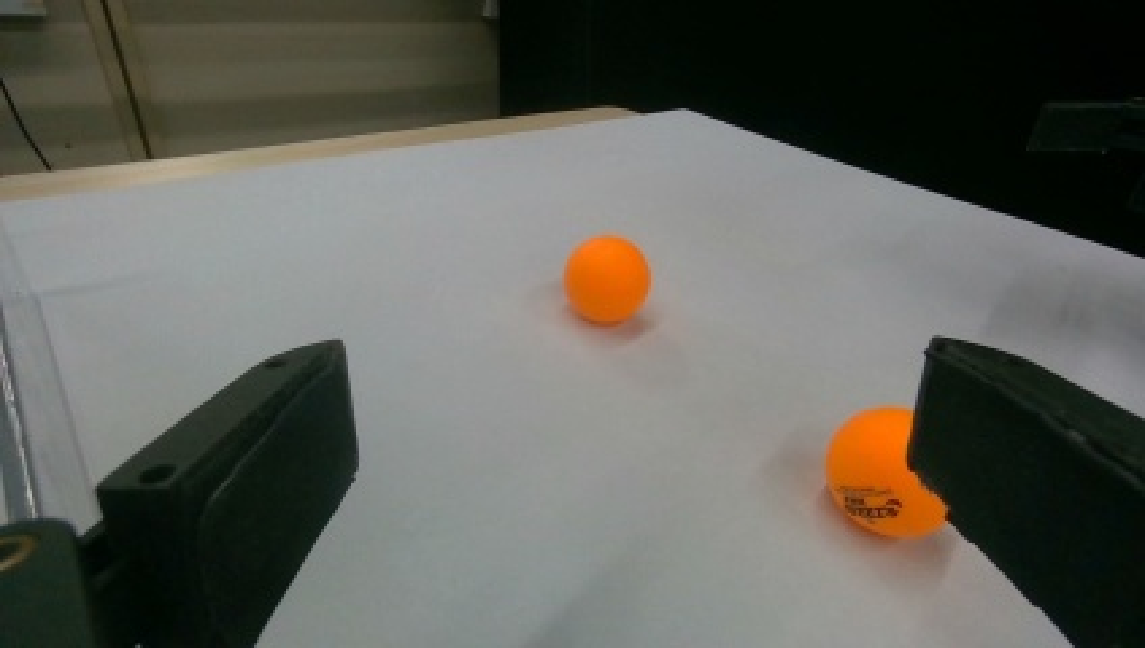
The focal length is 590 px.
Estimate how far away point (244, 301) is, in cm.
25.9
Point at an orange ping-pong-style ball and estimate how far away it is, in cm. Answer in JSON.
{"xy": [881, 492], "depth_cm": 17.1}
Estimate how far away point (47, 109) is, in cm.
112.8
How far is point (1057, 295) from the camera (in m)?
0.358
